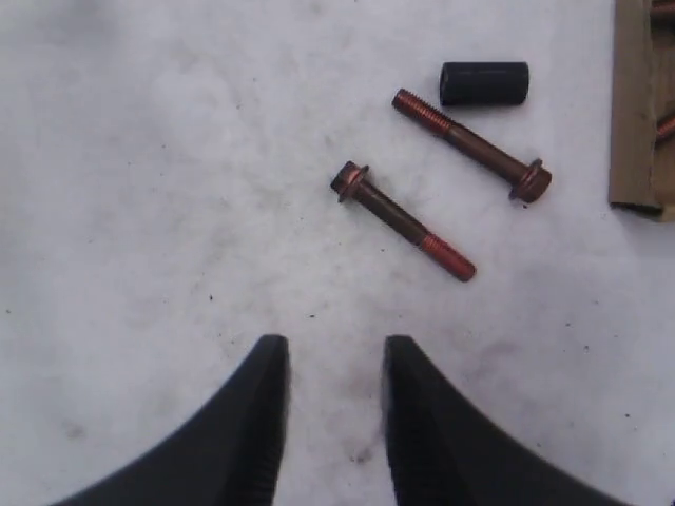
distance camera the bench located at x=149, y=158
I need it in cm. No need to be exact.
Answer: Roughly 22 cm.
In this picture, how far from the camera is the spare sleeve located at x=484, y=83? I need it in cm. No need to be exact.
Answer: 21 cm.
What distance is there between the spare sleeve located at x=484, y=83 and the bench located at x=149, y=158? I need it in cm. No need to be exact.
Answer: That's roughly 14 cm.
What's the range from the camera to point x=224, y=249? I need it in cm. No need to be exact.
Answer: Estimated at 22 cm.
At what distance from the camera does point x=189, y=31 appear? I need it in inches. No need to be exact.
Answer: Looks like 9 in.
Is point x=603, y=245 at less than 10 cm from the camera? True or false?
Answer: false
